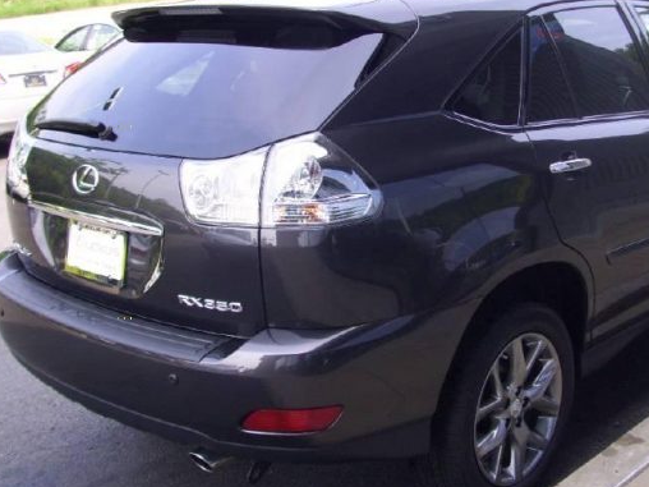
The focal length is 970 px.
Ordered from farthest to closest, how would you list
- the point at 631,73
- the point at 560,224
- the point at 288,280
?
1. the point at 631,73
2. the point at 560,224
3. the point at 288,280

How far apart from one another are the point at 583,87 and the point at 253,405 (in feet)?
6.04

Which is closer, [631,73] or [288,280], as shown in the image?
[288,280]

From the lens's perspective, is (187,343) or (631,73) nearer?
(187,343)

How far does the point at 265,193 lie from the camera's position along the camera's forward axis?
9.02 ft

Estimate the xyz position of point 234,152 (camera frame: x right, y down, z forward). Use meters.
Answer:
(-0.26, -0.26, 2.84)

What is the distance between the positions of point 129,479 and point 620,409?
85.2 inches

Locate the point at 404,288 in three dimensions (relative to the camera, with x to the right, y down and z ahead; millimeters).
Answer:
(234, 131, 2829)

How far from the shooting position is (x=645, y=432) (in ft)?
11.9

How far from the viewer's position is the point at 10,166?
12.2 feet

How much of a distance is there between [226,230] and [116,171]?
521mm

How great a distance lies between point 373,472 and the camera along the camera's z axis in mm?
3836

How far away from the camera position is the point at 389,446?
2.94 m

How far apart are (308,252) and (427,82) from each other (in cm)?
76

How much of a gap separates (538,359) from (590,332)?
0.36 metres

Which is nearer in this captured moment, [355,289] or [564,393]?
[355,289]

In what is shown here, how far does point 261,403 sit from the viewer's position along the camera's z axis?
9.01 ft

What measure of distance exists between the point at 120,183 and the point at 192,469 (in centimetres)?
136

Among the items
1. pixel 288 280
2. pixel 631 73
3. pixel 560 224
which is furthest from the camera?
pixel 631 73

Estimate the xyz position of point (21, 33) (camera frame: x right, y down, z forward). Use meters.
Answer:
(-3.93, -2.72, 12.81)

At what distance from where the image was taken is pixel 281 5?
10.4ft

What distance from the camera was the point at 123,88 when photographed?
11.2 ft

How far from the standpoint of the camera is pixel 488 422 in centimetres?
331
